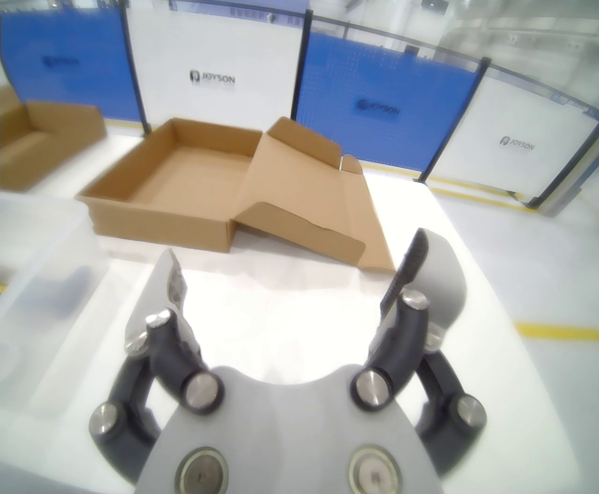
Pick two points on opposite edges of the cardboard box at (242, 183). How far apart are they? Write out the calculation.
Physical span ≈ 49.0 cm
Endpoints: (112, 168), (370, 198)
Span in the image = √((370 − 112)² + (198 − 168)²) = 260 px
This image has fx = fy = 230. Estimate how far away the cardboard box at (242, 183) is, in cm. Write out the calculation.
Depth = focal length × physical span ÷ span in the image = 230 × 49.0 ÷ 260 = 43.3 cm
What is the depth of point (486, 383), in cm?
26.1
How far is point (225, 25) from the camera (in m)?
1.711
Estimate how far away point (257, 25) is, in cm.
170.4
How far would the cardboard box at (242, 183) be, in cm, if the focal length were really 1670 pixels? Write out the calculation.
Depth = focal length × physical span ÷ span in the image = 1670 × 49.0 ÷ 260 = 314.7 cm
